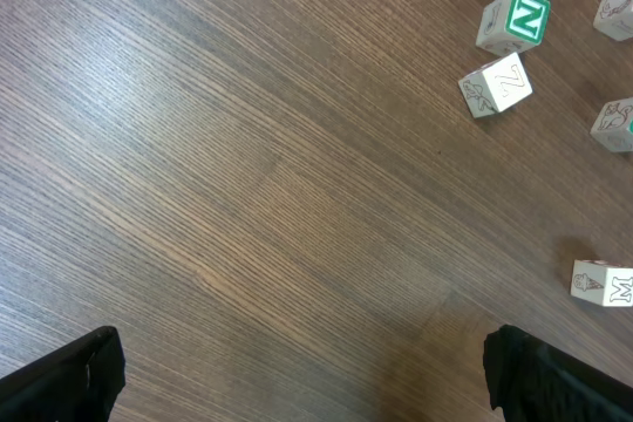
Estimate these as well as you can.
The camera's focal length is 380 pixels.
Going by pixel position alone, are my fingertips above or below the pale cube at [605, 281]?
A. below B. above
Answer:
A.
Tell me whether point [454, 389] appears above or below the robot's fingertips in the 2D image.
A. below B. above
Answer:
A.
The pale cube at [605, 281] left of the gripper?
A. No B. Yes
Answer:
A.
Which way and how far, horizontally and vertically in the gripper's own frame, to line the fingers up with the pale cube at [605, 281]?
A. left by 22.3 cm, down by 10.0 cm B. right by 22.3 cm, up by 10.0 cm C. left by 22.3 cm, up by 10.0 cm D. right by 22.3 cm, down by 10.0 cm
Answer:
D.
